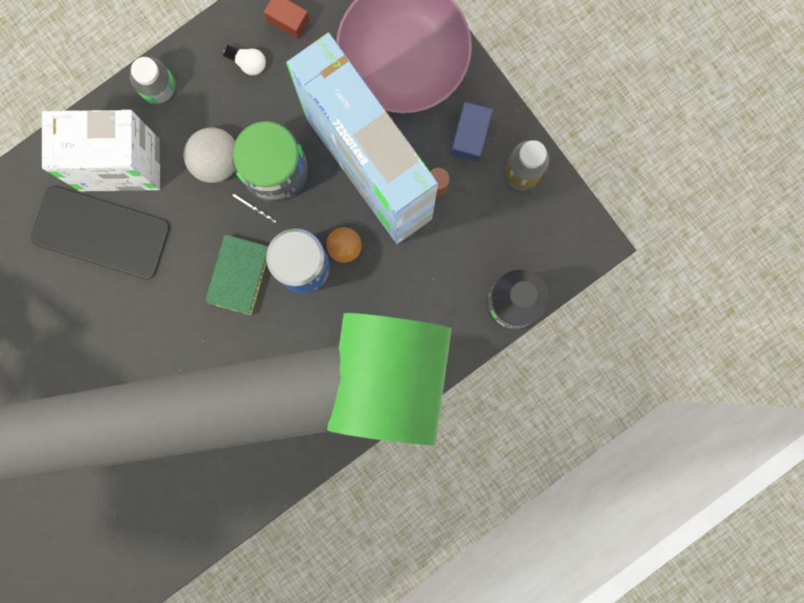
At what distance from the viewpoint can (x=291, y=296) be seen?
1.59 m

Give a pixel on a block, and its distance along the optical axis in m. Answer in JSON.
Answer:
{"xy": [471, 131], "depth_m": 1.564}

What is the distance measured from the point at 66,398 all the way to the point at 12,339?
23.75 inches

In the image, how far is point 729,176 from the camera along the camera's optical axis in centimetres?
220.7

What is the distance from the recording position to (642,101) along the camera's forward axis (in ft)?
7.27

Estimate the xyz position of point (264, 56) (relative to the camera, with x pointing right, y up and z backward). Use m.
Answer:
(-0.171, 0.304, -1.592)

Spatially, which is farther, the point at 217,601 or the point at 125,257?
the point at 217,601

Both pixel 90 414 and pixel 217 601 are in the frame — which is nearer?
pixel 90 414

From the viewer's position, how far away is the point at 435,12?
1597mm

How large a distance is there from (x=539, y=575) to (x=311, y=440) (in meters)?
0.32

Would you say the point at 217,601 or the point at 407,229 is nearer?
the point at 407,229

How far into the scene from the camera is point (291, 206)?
1.60 m

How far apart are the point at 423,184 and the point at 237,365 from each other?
1.308 ft

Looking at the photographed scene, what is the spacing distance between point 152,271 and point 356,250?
254 mm

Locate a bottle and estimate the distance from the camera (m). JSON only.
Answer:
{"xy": [527, 165], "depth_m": 1.470}

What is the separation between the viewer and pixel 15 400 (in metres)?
1.58

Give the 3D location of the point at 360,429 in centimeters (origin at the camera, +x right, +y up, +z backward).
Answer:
(-2.9, -9.0, -90.7)

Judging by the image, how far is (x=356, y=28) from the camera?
1593mm

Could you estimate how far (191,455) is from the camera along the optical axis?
1.58 meters
